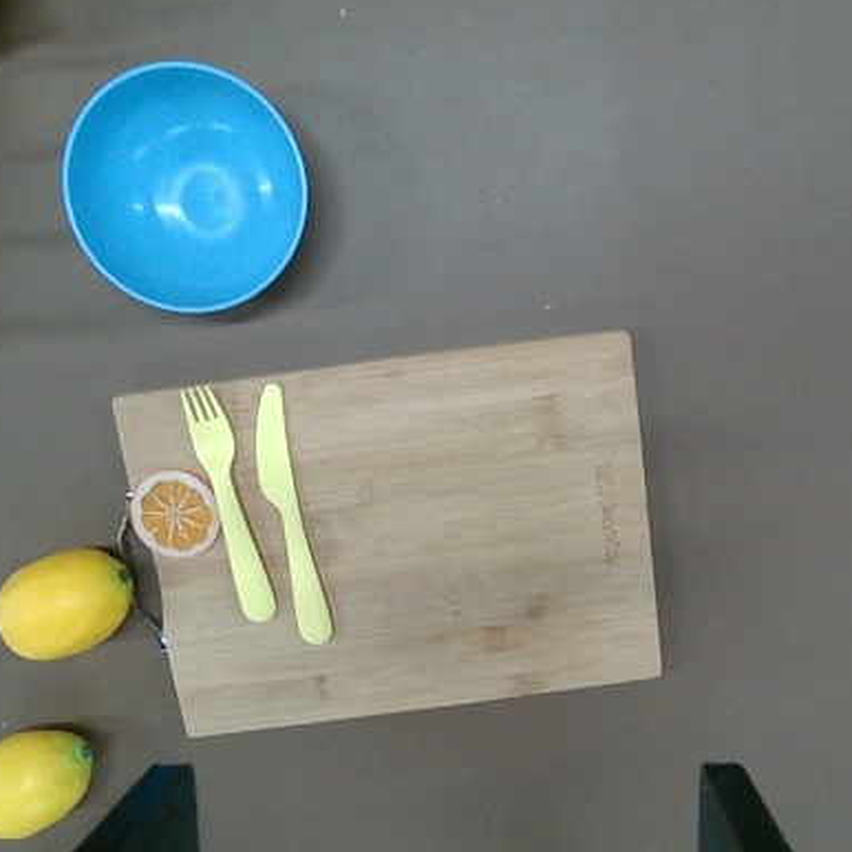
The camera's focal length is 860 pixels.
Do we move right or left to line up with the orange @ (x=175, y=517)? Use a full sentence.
Relative to my fingers, the orange @ (x=175, y=517) is on my left.

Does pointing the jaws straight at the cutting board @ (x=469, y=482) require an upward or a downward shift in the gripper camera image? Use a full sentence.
Going by the hand-eye camera, the hand must shift toward the cutting board @ (x=469, y=482) up.

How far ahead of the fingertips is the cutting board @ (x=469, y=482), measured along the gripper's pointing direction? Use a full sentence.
Along the tool axis, the cutting board @ (x=469, y=482) sits beyond the tool tip by 39.2 centimeters.

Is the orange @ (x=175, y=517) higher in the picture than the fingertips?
Yes.

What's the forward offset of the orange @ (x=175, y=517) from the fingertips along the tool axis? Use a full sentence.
The axial distance from the jaws to the orange @ (x=175, y=517) is 38.4 centimeters.

